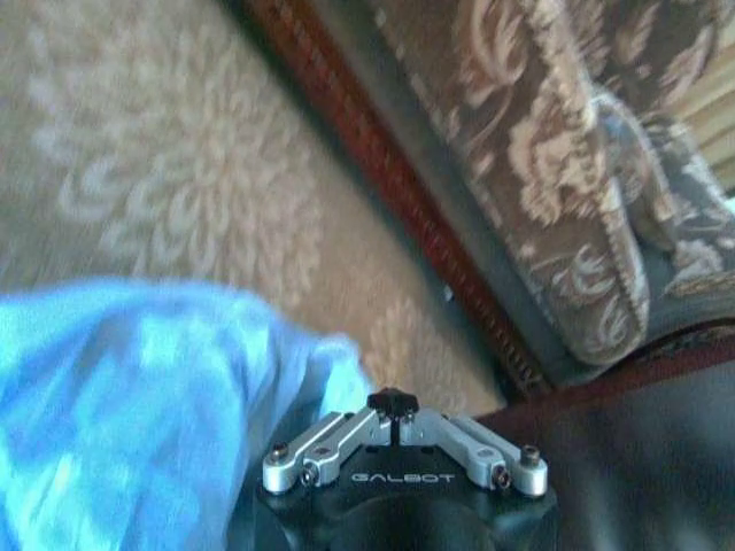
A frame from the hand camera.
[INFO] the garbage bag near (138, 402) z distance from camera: 16.0 centimetres
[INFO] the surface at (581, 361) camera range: 95.9 centimetres
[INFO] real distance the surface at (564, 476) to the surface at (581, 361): 53.2 centimetres
